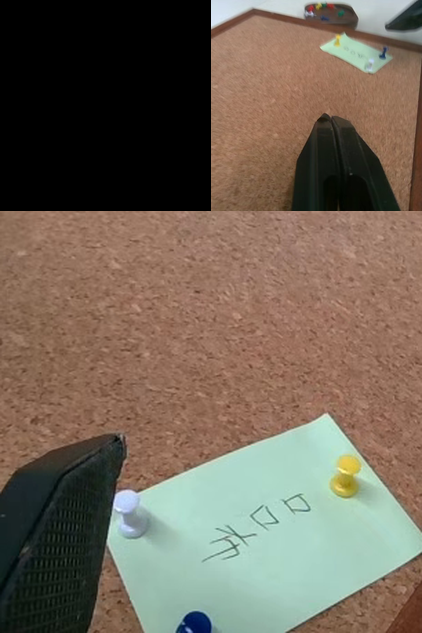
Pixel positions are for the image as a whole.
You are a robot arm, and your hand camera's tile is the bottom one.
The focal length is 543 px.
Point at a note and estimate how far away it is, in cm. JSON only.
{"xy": [270, 546], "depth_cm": 14.1}
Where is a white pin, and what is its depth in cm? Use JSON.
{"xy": [130, 515], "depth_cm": 13.8}
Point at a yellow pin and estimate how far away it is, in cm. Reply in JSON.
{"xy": [347, 473], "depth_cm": 14.6}
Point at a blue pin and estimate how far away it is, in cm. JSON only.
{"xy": [192, 632], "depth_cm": 12.0}
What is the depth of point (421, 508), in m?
0.154
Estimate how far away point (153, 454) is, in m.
0.156
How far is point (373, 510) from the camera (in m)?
0.150
